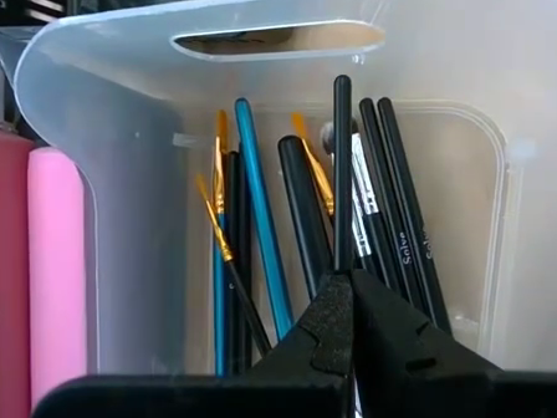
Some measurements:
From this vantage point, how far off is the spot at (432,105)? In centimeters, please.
about 14.0 centimeters
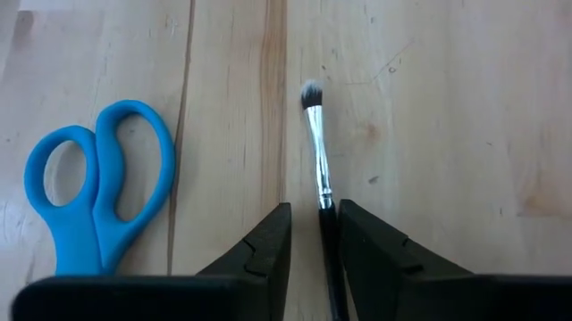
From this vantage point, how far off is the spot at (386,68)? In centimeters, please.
about 12.0 centimeters
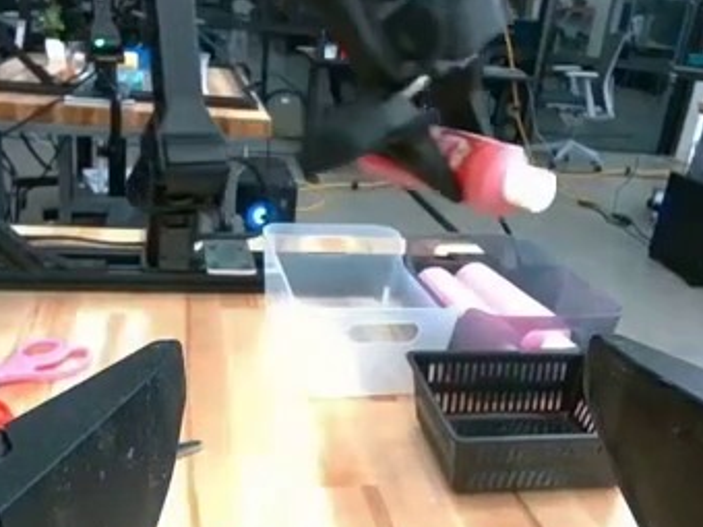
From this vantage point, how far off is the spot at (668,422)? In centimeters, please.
about 9.1 centimeters
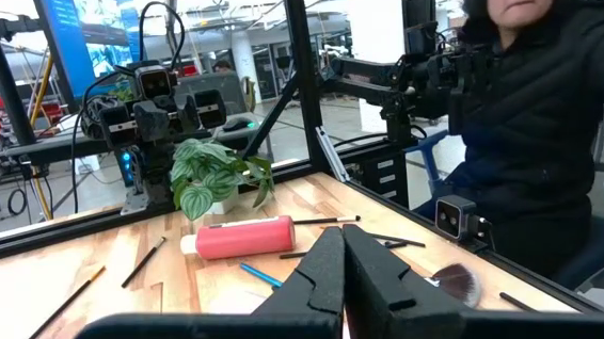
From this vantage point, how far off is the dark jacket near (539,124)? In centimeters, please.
about 68.5 centimeters
